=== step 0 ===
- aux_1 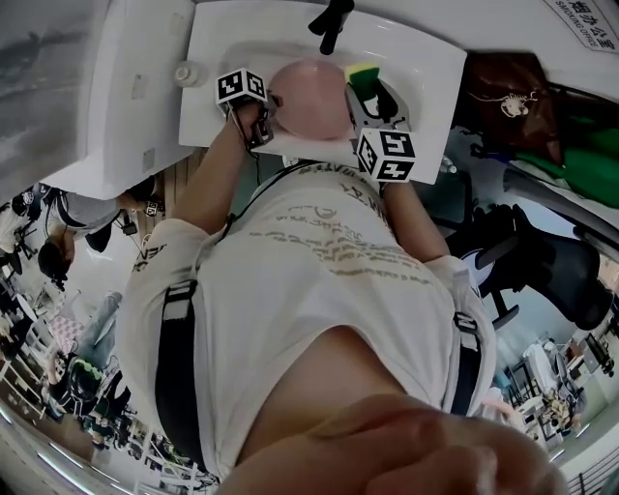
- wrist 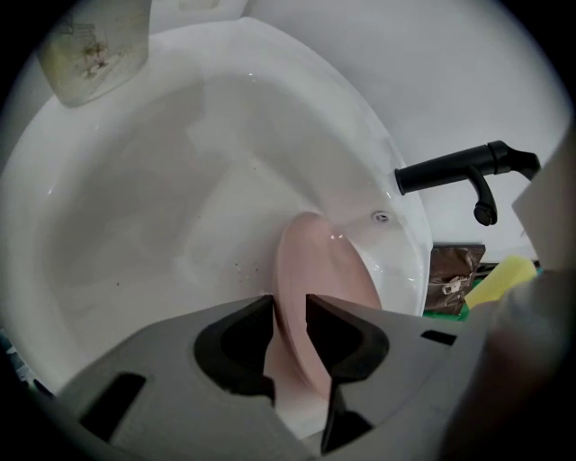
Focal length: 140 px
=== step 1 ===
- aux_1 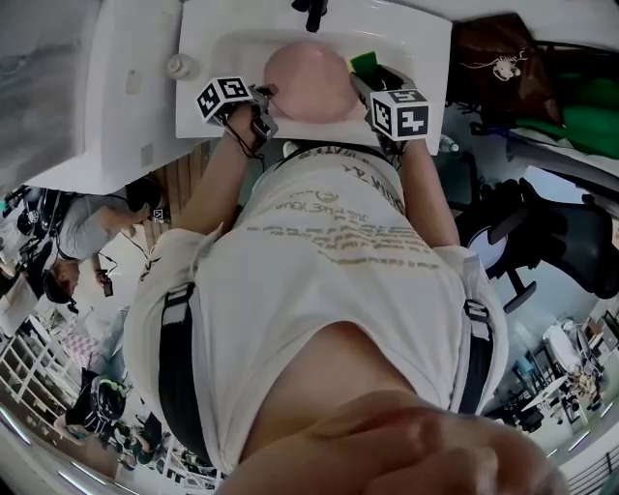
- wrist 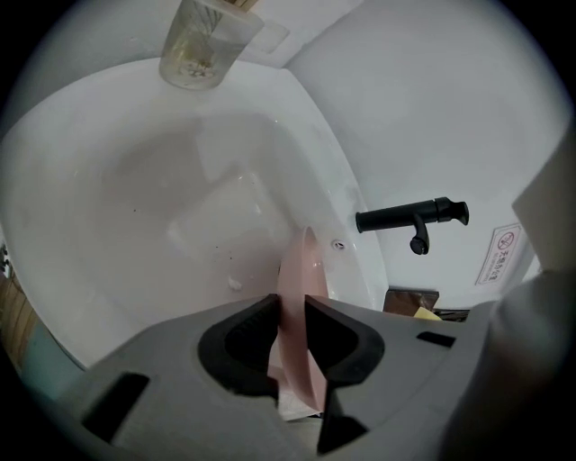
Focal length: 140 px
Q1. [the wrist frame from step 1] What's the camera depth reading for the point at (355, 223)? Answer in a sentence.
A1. It's 27.0 centimetres away.

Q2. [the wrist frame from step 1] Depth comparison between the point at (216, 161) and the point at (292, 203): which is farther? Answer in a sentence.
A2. I'd go with the point at (292, 203).

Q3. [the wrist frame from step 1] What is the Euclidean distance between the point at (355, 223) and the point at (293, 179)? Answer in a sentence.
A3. I get 15.9 centimetres.

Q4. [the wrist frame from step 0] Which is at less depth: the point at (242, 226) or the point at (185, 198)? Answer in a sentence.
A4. The point at (185, 198) is nearer the lens.

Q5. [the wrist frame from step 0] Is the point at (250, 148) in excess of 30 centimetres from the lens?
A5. No

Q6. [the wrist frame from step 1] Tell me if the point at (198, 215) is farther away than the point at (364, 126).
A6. No

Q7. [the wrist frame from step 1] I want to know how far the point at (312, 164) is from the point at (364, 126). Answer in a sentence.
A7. The distance is about 16.6 centimetres.

